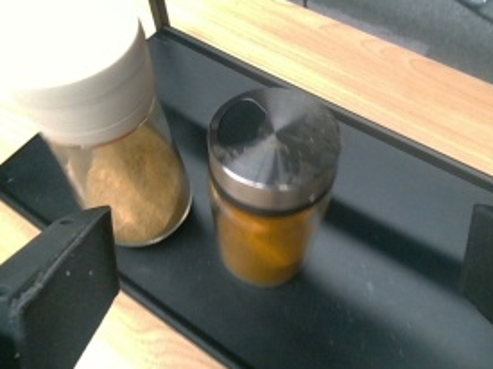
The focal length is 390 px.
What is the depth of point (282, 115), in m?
0.161
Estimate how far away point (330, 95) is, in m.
0.345
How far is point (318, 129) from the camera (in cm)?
15.9
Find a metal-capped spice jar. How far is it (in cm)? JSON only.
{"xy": [273, 128], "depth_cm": 15.7}
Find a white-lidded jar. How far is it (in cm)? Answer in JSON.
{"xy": [83, 90], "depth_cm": 14.4}
